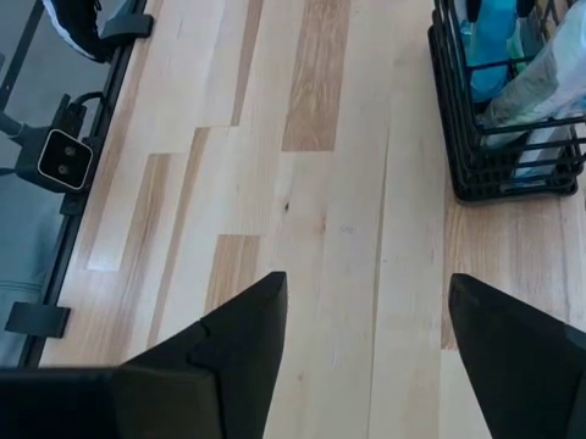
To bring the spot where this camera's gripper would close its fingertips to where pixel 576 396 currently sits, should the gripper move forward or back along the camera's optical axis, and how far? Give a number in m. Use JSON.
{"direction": "back", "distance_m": 0.053}

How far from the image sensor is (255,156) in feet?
1.129

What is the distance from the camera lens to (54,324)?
1.139 feet

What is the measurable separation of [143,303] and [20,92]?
1.856 meters

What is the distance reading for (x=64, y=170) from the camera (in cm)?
36.3

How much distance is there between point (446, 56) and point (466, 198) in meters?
0.103

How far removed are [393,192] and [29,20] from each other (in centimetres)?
224.8

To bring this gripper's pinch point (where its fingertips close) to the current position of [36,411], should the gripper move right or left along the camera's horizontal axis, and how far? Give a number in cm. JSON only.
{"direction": "left", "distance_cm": 4.5}

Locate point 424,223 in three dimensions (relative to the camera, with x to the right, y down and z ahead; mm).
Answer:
(96, 3, 281)

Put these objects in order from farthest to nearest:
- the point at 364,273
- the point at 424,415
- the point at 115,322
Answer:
the point at 115,322, the point at 364,273, the point at 424,415

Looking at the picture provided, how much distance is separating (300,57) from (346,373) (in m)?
0.272

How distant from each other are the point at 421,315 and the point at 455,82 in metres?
0.154

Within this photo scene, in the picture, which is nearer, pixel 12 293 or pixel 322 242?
pixel 322 242

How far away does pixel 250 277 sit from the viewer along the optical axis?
311 millimetres

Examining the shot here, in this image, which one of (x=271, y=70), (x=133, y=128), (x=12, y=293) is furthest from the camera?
(x=12, y=293)

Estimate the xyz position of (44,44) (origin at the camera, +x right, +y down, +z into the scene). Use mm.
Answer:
(-1076, -764, 1827)

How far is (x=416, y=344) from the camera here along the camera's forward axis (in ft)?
0.846

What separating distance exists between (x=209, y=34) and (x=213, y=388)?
413mm

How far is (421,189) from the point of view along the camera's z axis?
28.9 cm

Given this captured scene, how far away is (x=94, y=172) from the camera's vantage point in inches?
15.40

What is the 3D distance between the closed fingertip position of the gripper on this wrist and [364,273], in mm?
180

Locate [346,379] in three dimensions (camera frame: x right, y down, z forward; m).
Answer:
(0.036, 0.109, 0.265)

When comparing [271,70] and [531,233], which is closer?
[531,233]

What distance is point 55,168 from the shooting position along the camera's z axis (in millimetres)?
356

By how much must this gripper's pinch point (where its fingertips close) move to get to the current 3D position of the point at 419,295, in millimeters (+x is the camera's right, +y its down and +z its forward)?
(67, 34, 159)

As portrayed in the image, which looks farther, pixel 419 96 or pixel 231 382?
pixel 419 96

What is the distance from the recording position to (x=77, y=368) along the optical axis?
0.124ft
